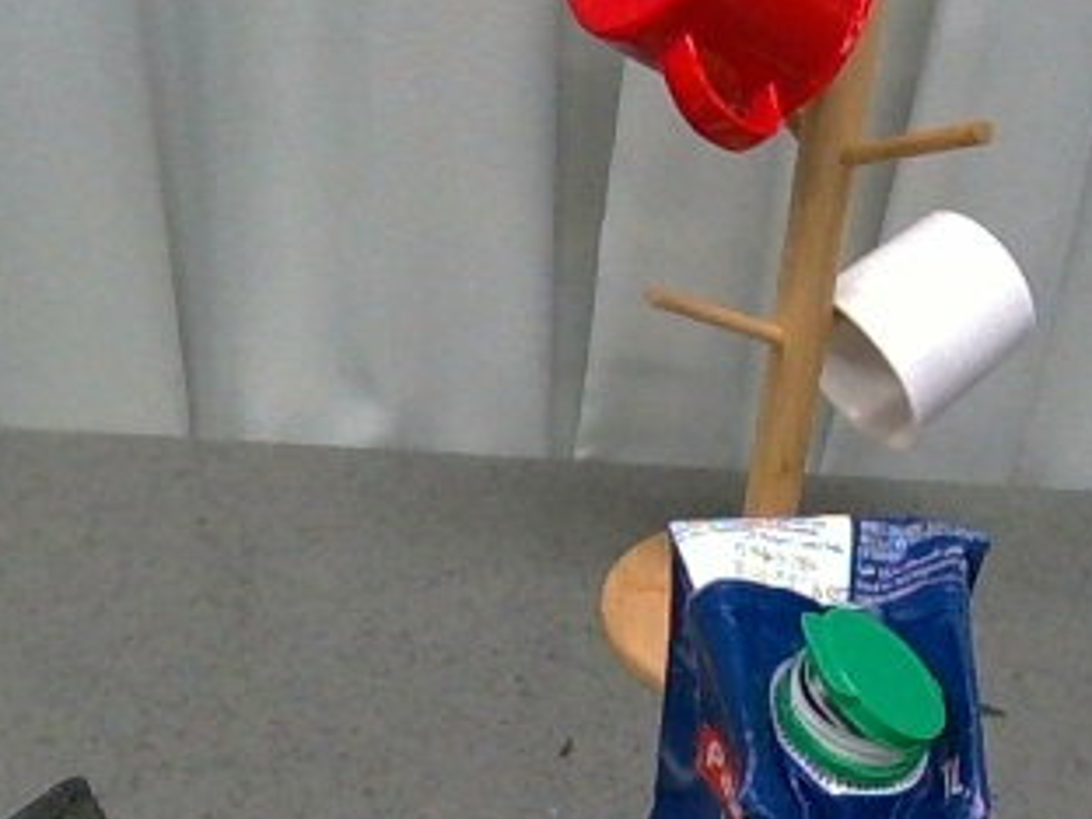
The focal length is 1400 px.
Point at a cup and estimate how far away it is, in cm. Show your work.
Position in the image: (929, 309)
Edge pixels: (829, 402), (999, 245)
Span in pixels = √((999 - 829)² + (402 - 245)²) = 231 px
Real span ≈ 8.8 cm
Distance = focal length × real span / span in pixels = 1400 × 8.8 / 231 = 53.3 cm
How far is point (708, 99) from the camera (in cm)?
40.4
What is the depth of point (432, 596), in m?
0.610
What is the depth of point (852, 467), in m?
0.722
